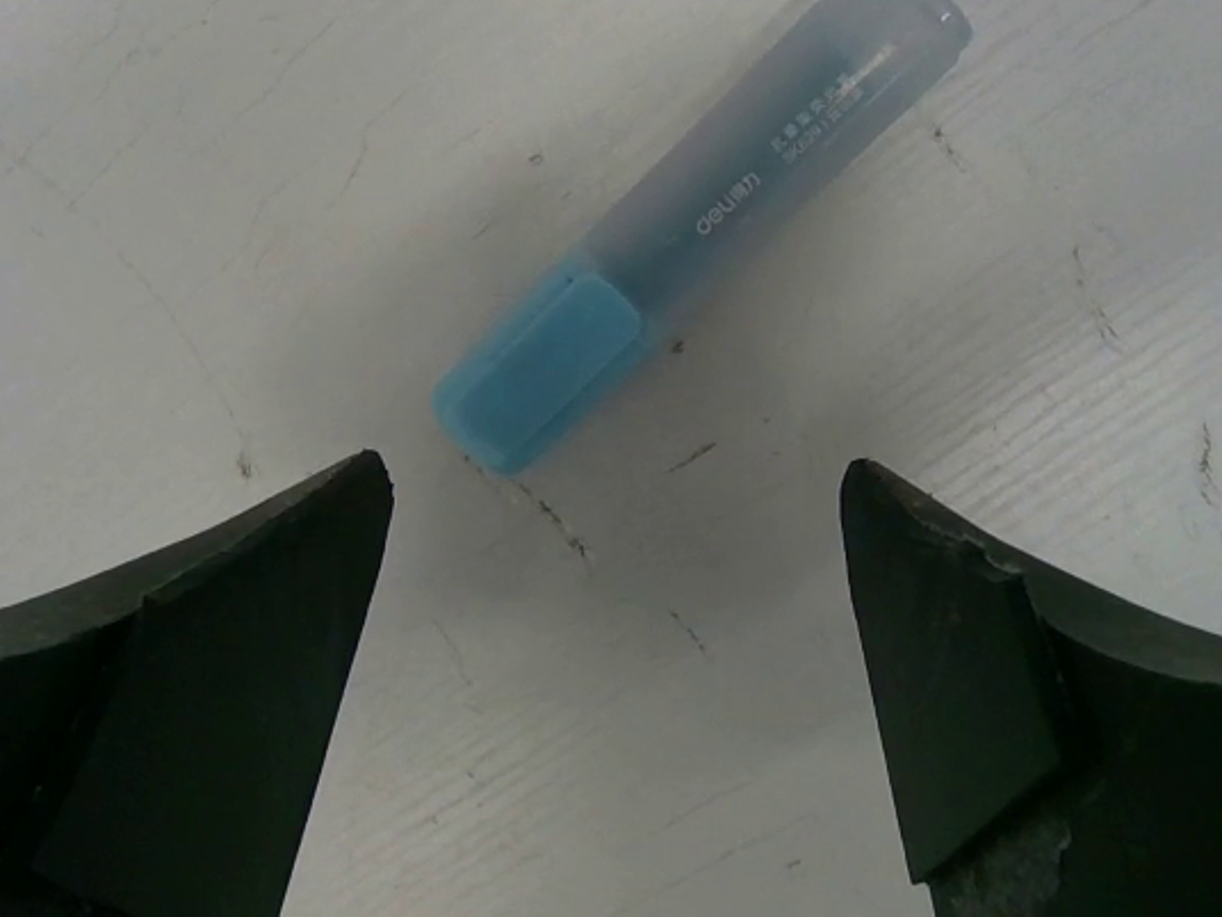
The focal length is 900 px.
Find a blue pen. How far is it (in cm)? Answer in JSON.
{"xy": [885, 33], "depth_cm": 15.6}
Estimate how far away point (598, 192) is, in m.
0.171
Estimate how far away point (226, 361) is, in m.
0.187
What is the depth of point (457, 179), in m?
0.173
